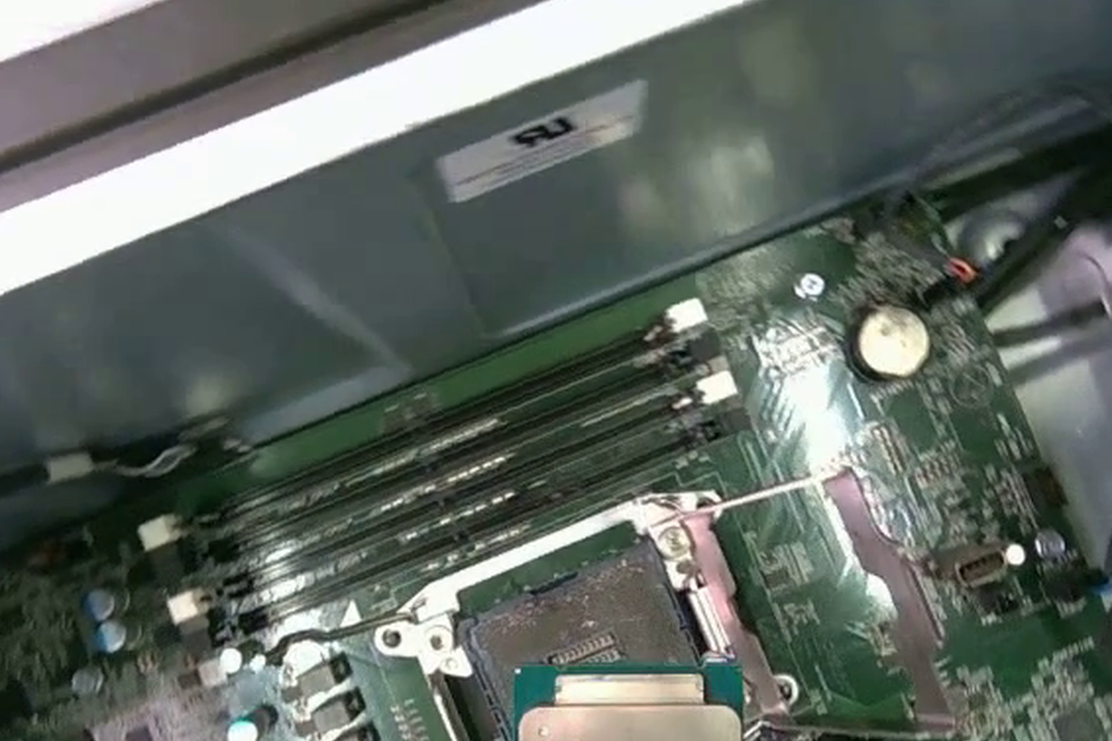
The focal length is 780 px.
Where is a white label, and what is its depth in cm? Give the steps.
Position in the image: (606, 118)
Edges: (443, 182), (642, 104)
Apparent span = sqrt((642 - 443)^2 + (182 - 104)^2) = 214 px
Physical span: about 3.1 cm
Distance from the camera = focal length * physical span / apparent span = 780 * 3.1 / 214 = 11.3 cm
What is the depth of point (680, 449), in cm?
21.5
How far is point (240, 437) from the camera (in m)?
0.214
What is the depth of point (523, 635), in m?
0.214
